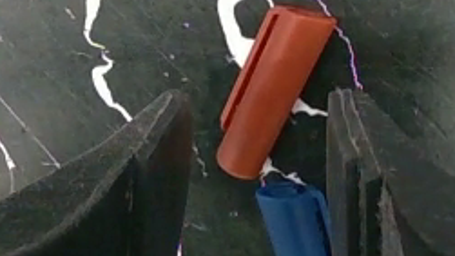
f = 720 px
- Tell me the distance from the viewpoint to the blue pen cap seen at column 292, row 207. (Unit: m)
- about 0.161 m
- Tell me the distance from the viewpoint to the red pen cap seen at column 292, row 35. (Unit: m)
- about 0.152 m
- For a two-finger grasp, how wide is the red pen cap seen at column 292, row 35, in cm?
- about 1.4 cm
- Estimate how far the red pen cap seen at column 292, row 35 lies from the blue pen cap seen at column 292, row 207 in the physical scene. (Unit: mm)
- about 40 mm
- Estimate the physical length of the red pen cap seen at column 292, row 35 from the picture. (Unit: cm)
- about 4.1 cm
